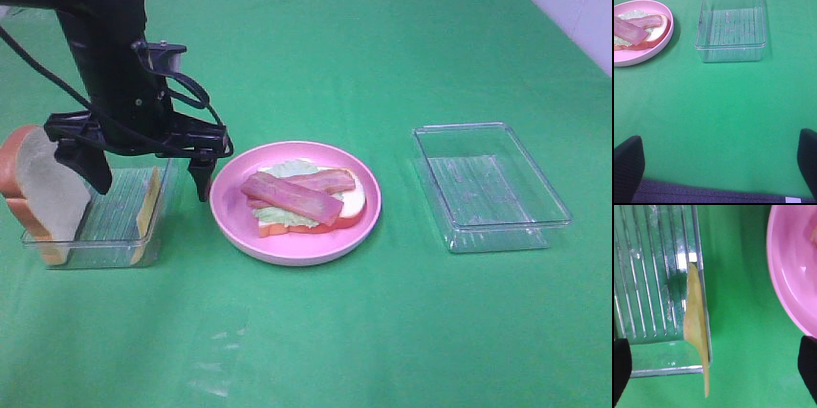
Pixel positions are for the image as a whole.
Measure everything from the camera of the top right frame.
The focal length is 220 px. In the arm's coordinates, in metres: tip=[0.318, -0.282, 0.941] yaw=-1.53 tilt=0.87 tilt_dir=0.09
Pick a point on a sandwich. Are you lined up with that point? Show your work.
Sandwich: pixel (630, 33)
Spot straight below the gripper: (722, 186)
Offset right in the image ≈ -0.194 m
Offset up in the image ≈ 0.310 m
Image right, in the arm's axes = (cos(yaw), sin(yaw)) = (cos(-1.53), sin(-1.53)) = (0.041, -0.999)
Image up, in the arm's axes = (-sin(yaw), cos(yaw)) = (0.999, 0.041)
Move = offset right × image right + offset up × image up = -0.194 × (0.041, -0.999) + 0.310 × (0.999, 0.041) = (0.302, 0.207) m
Target = tip + move = (0.318, -0.282) + (0.302, 0.207) = (0.620, -0.075) m
Distance to move = √(0.302² + 0.207²) = 0.366 m
Lined up (within 0.02 m)? 0.366 ≥ 0.02, so no
